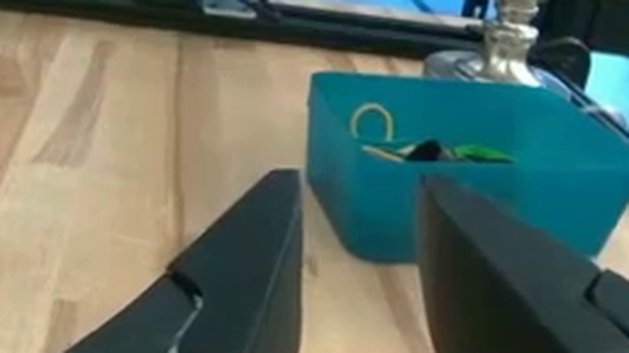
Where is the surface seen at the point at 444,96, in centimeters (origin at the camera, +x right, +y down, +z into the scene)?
(8.8, -5.6, 54.2)

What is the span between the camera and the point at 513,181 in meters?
0.437

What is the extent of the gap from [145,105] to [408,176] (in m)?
0.239

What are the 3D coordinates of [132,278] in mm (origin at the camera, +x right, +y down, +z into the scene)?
(-89, 49, 395)

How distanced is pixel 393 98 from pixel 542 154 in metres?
0.115

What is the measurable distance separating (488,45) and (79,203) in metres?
0.366

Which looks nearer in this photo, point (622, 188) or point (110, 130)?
point (622, 188)

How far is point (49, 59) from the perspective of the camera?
619 mm

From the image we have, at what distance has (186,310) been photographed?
0.227 feet

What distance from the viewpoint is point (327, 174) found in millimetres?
471

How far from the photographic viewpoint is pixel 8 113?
0.525 m

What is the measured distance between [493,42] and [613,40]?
0.762 m

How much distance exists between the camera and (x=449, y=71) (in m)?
0.660

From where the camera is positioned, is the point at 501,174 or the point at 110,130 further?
the point at 110,130

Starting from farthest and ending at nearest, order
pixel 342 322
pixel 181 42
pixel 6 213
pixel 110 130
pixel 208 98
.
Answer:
pixel 181 42 > pixel 208 98 > pixel 110 130 > pixel 6 213 > pixel 342 322

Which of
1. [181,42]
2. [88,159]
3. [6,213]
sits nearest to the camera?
[6,213]

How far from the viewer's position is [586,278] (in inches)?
3.01

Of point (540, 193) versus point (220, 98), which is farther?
point (220, 98)

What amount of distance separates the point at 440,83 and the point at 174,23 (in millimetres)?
303

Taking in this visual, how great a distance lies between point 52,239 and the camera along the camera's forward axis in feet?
1.342

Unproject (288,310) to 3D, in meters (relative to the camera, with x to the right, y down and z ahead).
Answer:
(-0.003, 0.014, 0.086)

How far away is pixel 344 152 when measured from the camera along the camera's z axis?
43.5 cm

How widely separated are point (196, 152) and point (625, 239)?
28.4cm
